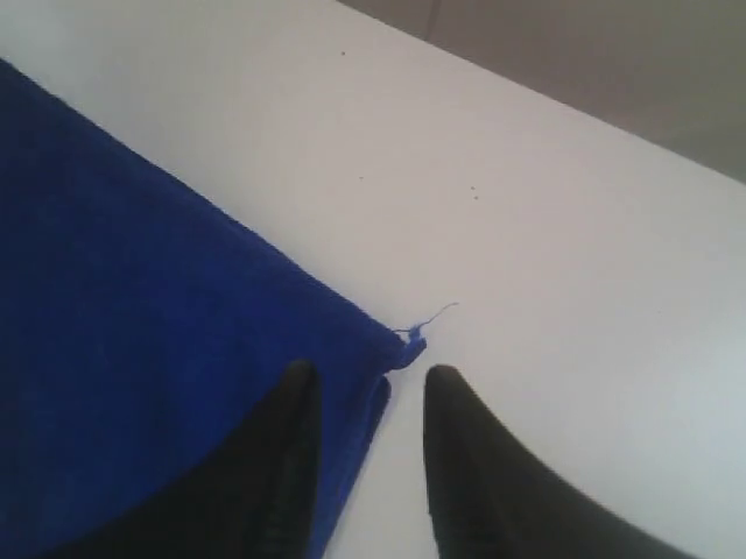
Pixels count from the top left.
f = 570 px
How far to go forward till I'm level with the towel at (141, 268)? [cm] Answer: Around 15 centimeters forward.
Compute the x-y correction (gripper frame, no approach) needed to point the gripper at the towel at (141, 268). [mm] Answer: Move the gripper 106 millimeters to the left and 30 millimeters down.
